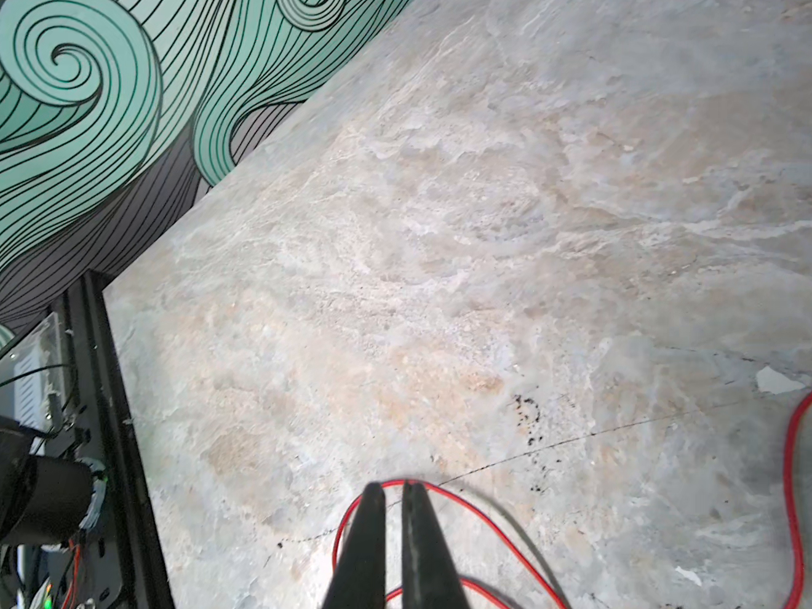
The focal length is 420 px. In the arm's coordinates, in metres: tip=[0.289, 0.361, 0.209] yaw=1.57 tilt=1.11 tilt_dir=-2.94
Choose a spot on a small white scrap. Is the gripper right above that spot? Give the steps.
Small white scrap: pixel (774, 384)
Where the gripper would land: (509, 544)
Offset right in the image ≈ 0.163 m
Offset up in the image ≈ 0.070 m
Image right, in the arm's axes = (cos(yaw), sin(yaw)) = (cos(1.57), sin(1.57)) = (0.001, 1.000)
Image up, in the arm's axes = (-sin(yaw), cos(yaw)) = (-1.000, 0.001)
Move = offset right × image right + offset up × image up = 0.163 × (0.001, 1.000) + 0.070 × (-1.000, 0.001) = (-0.070, 0.163) m
New position = tip + move = (0.289, 0.361) + (-0.070, 0.163) = (0.219, 0.524) m
Distance to move = √((-0.070)² + 0.163²) = 0.177 m
Lined up (within 0.02 m)? 0.177 ≥ 0.02, so no
